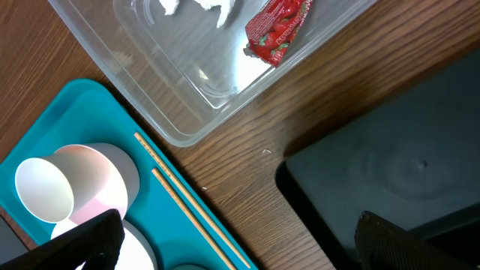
Relative to the hand, does the wooden stick at [181, 187] fall on the left or right?

left

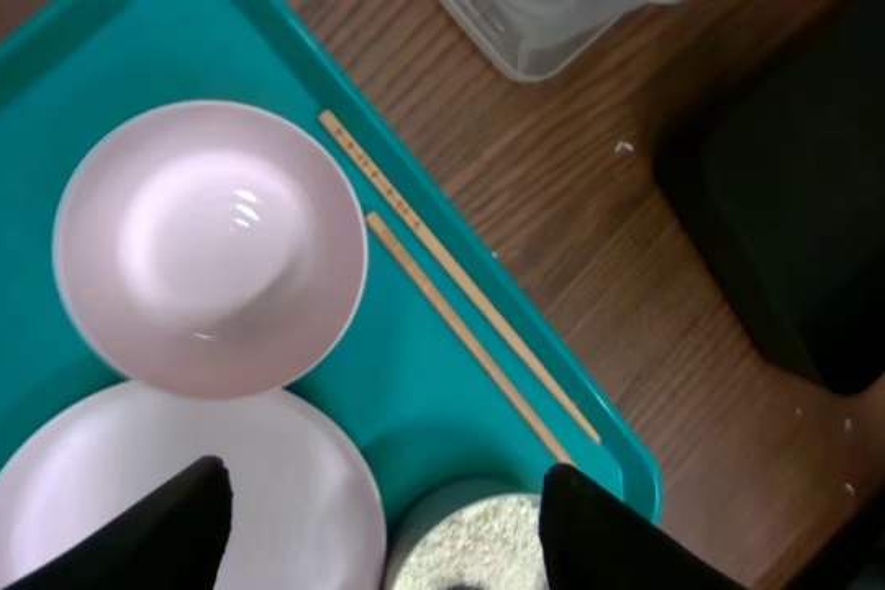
Relative to the hand, does the wooden stick at [330, 122] fall on the left or right?

left

